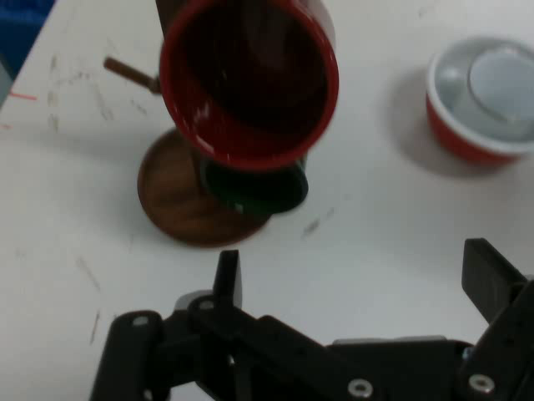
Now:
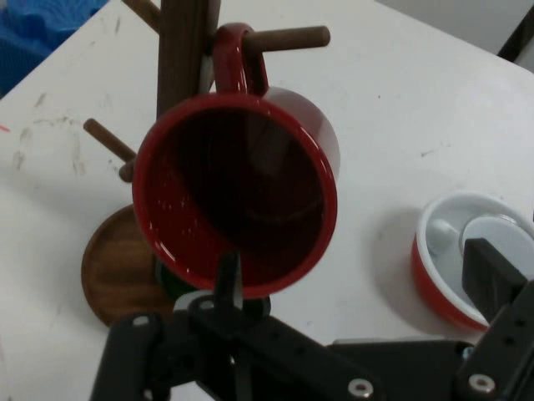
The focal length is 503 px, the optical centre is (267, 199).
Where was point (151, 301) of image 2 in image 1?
[205, 210]
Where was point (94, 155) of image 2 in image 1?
[117, 100]
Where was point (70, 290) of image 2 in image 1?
[135, 218]
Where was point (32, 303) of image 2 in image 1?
[108, 236]
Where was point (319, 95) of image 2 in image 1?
out of view
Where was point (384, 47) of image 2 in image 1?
out of view
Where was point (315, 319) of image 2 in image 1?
[351, 190]
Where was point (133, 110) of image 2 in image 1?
[136, 49]
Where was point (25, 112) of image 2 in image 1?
[44, 78]
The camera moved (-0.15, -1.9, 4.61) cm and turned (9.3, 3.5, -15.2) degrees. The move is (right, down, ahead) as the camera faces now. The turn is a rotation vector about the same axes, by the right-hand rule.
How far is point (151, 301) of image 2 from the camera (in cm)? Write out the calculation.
Same point in image 1: (205, 210)
Lens distortion: small
With the camera's turn undone = (205, 210) rotated by (-9.3, -3.5, 15.2) degrees = (161, 271)
Shift in y = 271 - 301 = -30 px
Pixels from centre = 271 - 199 = 72 px
Depth = (focal length * move down - pixels from centre * move ahead) / shift = (503 * (-1.9) - 72 * 4.61) / (-30) = (-955.7 - 331.92) / (-30) = -1287.62 / (-30) = 42.9 cm
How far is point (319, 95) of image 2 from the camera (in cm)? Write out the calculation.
Same point in image 1: out of view, so can't triangulate
Depth ~ 65.7 cm
